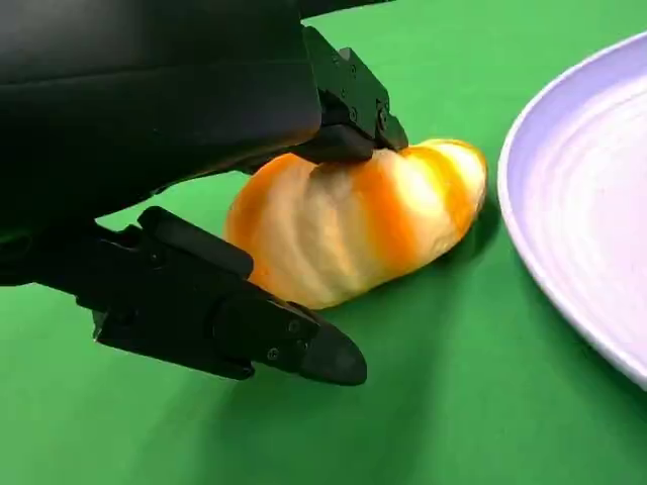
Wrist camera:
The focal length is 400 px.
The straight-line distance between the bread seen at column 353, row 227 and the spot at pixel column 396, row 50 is 10 inches.
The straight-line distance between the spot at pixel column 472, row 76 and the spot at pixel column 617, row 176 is 5 inches.
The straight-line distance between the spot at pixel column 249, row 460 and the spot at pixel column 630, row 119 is 8 inches.
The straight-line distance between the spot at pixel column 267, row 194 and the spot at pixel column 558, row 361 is 4 inches.
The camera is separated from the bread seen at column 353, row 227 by 5 inches.
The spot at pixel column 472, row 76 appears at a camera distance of 10 inches.
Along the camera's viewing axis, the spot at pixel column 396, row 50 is 13 inches out.
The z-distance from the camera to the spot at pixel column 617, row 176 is 6 inches.
